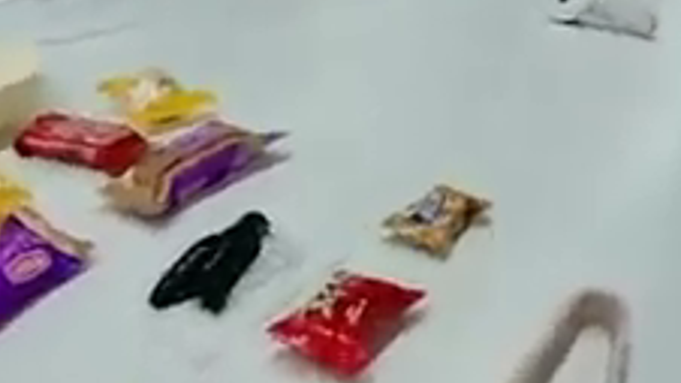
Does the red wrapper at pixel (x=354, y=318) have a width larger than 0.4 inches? yes
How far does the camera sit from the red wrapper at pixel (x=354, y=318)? about 7.2 inches
